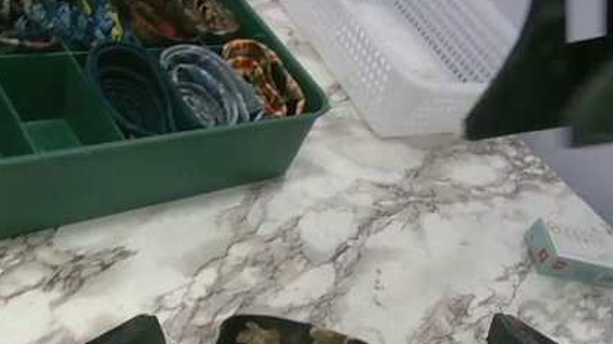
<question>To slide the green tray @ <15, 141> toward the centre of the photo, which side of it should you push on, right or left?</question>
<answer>left</answer>
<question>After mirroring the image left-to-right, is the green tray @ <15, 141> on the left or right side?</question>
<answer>right</answer>
